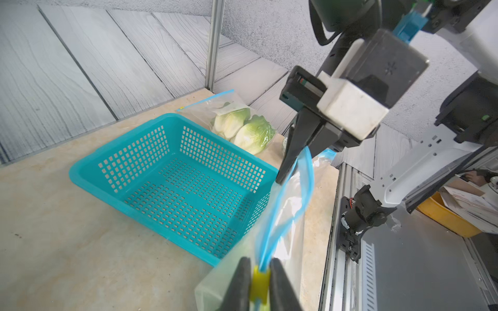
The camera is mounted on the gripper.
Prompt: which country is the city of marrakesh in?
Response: morocco

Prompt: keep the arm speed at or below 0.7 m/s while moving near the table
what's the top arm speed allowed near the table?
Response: 0.7 m/s

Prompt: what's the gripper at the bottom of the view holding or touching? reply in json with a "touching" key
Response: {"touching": "a clear, bluish plastic bag"}

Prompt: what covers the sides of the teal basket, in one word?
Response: holes

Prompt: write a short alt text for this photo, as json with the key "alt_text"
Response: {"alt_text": "a robot workspace with a teal plastic basket, leafy green vegetables and robot arms over a table"}

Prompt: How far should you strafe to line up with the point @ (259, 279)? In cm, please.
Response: Close to 0.2 centimetres to the right.

